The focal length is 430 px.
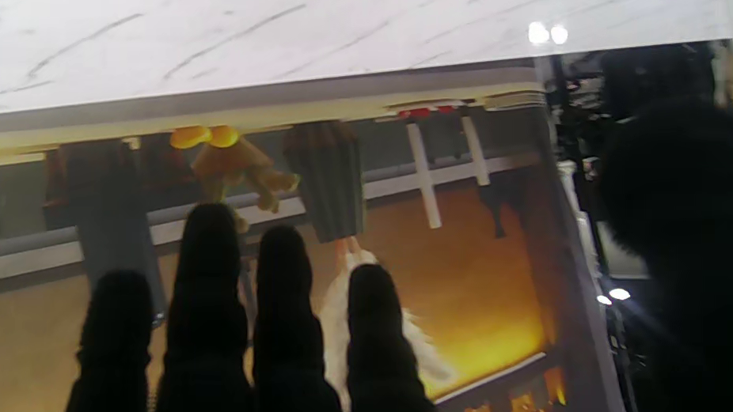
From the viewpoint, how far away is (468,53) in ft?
1.361

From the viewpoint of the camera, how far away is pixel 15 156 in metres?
0.470

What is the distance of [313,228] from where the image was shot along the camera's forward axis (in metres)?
0.666

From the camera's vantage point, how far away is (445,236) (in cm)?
79.6

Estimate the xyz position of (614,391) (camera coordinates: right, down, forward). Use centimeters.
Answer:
(52.9, 40.2, 98.5)

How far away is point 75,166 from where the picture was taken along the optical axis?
0.509 metres

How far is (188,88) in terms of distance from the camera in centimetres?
34.3

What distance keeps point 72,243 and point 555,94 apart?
956mm

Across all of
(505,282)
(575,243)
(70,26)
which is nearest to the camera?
(70,26)

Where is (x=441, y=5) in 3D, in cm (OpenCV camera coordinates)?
(4.9, -13.6, 30.9)

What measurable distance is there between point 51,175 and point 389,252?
1.657 ft

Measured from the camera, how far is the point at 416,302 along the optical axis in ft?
2.440

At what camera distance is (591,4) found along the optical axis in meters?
0.356

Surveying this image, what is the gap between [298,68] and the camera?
0.364 meters

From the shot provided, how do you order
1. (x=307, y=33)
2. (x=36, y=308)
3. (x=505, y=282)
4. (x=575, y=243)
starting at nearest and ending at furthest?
1. (x=307, y=33)
2. (x=36, y=308)
3. (x=505, y=282)
4. (x=575, y=243)

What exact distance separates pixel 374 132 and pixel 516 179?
0.332 metres

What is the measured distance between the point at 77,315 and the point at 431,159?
1.988 ft

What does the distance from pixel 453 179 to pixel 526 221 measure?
196mm

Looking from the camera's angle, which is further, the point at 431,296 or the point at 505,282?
the point at 505,282

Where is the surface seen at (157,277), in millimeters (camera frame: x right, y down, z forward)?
(-282, 96, 547)

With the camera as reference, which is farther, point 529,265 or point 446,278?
point 529,265

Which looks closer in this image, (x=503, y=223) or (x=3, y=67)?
(x=3, y=67)

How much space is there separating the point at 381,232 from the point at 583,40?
0.392 m
